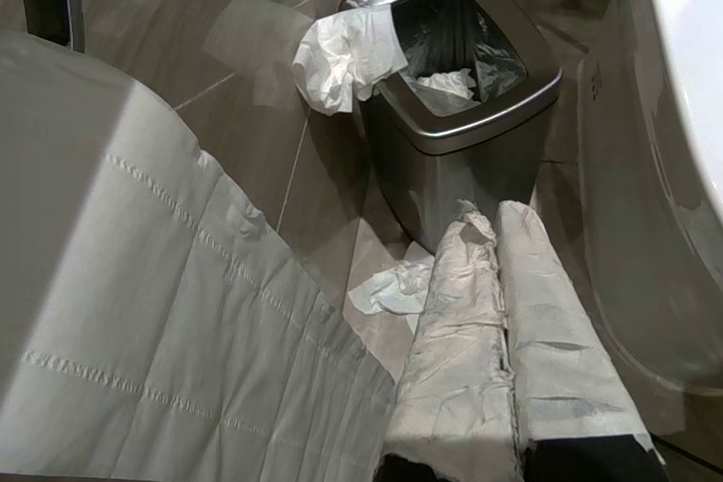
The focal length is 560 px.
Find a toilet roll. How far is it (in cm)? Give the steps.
Location: (123, 345)
Endpoints: (128, 477), (154, 94)
Apparent size = sqrt((154 - 128)^2 + (477 - 94)^2) = 384 px
Physical size: about 10.9 cm
Distance = focal length * physical size / apparent size = 560 * 10.9 / 384 = 15.9 cm
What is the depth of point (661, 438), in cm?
68.3
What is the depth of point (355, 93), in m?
0.57
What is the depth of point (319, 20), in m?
0.56
